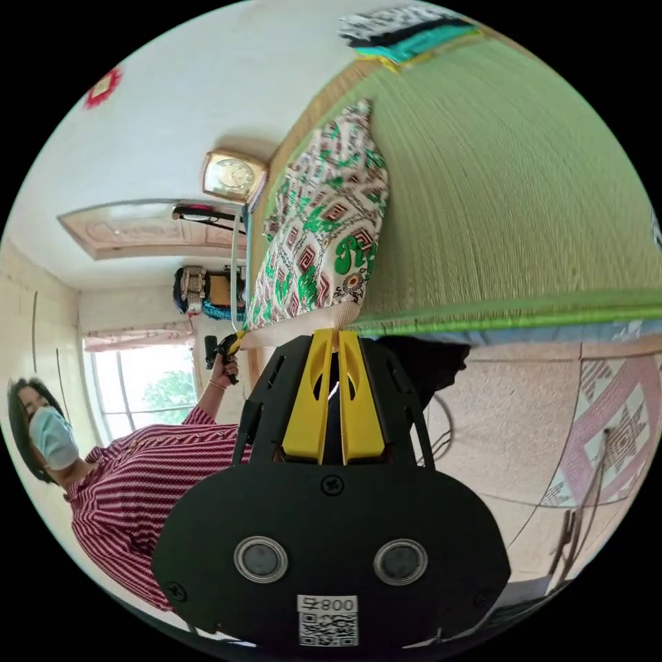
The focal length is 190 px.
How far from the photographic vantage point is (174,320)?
2.512 metres

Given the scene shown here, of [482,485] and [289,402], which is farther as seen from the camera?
[482,485]

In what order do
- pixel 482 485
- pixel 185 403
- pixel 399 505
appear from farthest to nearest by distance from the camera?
pixel 185 403, pixel 482 485, pixel 399 505

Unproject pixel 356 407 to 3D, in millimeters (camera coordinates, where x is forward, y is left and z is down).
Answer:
(75, -10, 27)

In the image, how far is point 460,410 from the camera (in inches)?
30.64

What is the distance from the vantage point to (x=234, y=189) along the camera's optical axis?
1.004 meters

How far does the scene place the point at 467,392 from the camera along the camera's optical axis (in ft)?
2.463

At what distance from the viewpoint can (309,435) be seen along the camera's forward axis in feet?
0.212

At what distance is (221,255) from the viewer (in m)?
1.940

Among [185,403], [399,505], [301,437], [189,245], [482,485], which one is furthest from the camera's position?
[185,403]

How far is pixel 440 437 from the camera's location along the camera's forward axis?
2.836ft

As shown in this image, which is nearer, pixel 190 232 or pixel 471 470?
pixel 471 470

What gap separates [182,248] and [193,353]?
5.425ft

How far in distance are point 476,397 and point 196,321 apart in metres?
3.483

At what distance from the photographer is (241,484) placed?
43 millimetres

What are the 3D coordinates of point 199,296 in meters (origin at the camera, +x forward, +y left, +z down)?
(2.084, 1.681, -0.549)

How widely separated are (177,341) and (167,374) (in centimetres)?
57.4

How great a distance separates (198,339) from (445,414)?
330.3 cm

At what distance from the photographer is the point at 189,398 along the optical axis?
2.601 metres

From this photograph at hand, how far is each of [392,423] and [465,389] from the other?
3.056ft

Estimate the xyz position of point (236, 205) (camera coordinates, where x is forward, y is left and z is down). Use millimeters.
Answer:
(1178, 743, -1029)

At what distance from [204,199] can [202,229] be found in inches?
20.77

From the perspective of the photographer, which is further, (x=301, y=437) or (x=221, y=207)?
(x=221, y=207)
